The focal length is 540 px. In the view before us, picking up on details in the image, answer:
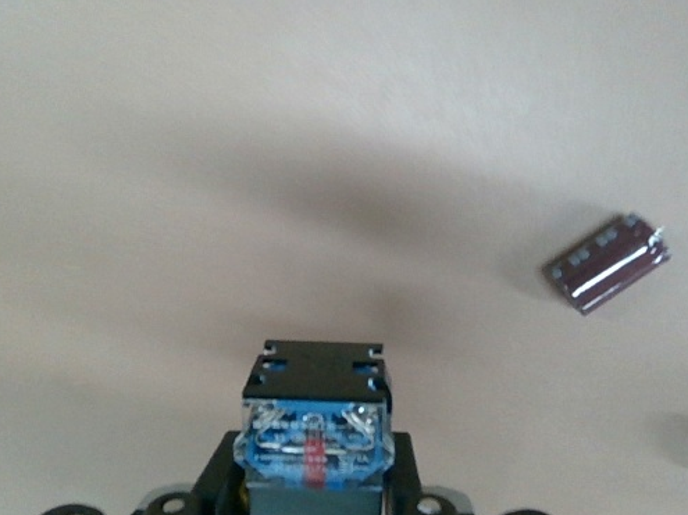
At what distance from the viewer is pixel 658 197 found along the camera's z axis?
0.881ft

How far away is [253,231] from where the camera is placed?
29.4 centimetres

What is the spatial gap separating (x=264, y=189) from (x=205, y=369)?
113 mm

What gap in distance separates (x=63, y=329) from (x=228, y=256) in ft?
0.373

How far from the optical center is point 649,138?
0.862 feet

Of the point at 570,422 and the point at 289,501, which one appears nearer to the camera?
the point at 289,501

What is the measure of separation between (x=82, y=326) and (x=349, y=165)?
0.605 feet

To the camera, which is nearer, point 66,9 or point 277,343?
point 277,343

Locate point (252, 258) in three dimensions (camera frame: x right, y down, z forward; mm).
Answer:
(-50, 1, 298)

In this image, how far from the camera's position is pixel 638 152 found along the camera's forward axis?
0.264 meters

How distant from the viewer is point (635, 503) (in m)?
0.308

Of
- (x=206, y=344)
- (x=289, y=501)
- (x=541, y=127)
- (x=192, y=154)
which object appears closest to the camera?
(x=289, y=501)

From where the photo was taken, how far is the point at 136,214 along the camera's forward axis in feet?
0.981

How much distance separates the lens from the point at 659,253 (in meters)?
0.254

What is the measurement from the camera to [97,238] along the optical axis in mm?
305

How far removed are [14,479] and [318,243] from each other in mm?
259

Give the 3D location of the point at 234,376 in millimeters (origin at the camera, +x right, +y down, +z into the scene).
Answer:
(-64, 70, 316)

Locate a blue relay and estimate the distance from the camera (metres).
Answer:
[314, 447], 0.124 metres
